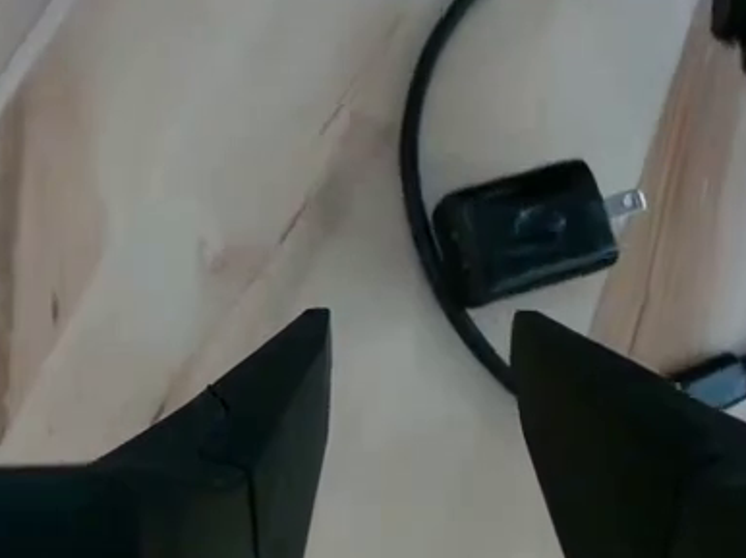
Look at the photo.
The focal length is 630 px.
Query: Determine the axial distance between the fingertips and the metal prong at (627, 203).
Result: 9.7 centimeters
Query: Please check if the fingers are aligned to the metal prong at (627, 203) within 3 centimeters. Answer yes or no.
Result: no
